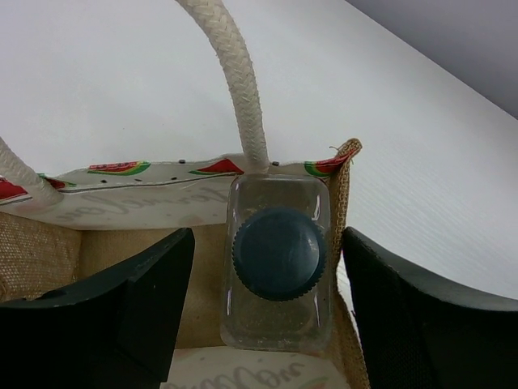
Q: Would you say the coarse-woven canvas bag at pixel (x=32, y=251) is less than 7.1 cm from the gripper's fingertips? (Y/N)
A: N.
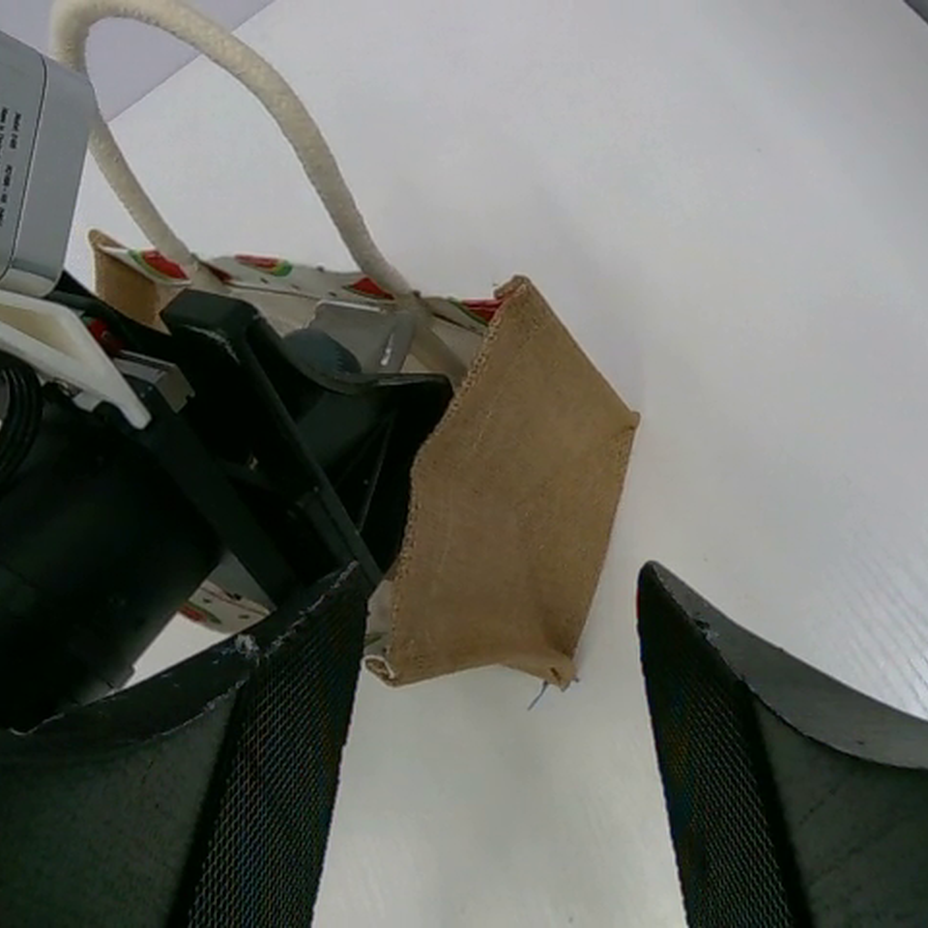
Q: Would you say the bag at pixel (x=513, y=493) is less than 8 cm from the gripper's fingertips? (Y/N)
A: N.
